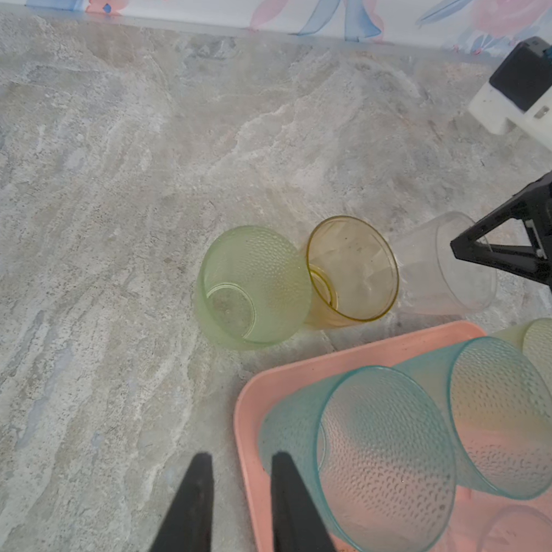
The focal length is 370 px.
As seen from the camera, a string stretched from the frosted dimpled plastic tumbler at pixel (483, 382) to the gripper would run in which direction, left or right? Left.
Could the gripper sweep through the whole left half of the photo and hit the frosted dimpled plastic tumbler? No.
